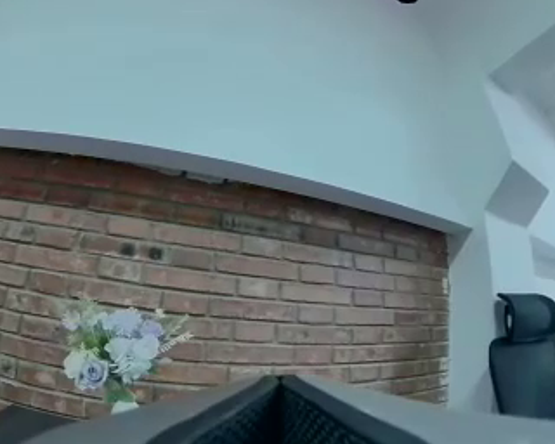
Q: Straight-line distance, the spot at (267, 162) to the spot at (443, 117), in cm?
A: 91.3 centimeters
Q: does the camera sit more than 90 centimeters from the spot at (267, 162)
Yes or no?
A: No
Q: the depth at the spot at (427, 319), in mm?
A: 844 millimeters
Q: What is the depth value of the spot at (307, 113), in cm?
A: 74.8 centimeters
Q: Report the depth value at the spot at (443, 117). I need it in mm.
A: 1032 millimeters
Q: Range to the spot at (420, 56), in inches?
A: 45.5 inches
